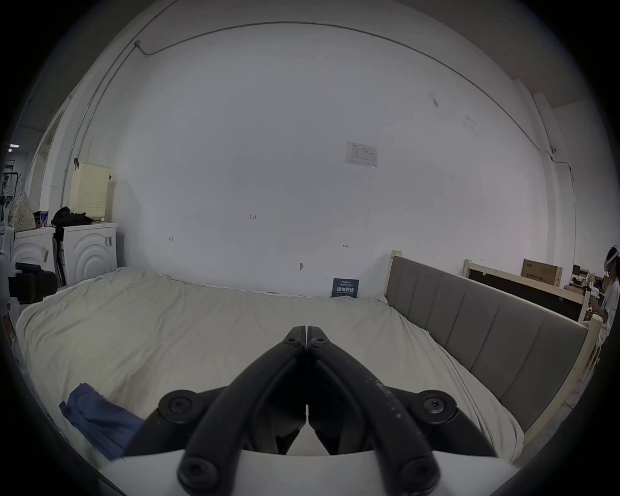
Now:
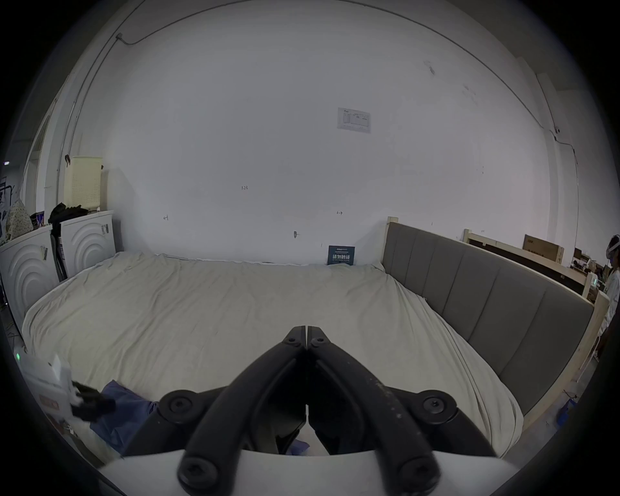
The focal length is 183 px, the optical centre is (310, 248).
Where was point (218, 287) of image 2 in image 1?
[224, 316]
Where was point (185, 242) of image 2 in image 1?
[189, 266]
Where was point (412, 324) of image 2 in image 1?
[417, 357]
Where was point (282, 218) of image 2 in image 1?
[288, 250]
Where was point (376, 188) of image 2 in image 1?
[381, 222]
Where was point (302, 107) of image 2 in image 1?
[312, 140]
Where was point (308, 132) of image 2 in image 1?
[317, 165]
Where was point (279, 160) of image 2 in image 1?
[288, 191]
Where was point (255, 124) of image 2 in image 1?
[266, 154]
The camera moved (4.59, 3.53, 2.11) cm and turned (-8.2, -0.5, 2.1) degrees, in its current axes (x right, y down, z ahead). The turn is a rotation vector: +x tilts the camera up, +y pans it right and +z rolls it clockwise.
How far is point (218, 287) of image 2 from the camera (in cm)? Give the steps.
In image 1: (224, 316)
Lens distortion: too large to triangulate
Estimated depth ≈ 72.1 cm
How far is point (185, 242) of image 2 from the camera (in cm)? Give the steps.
In image 1: (189, 266)
Lens distortion: too large to triangulate
Estimated depth ≈ 111.4 cm
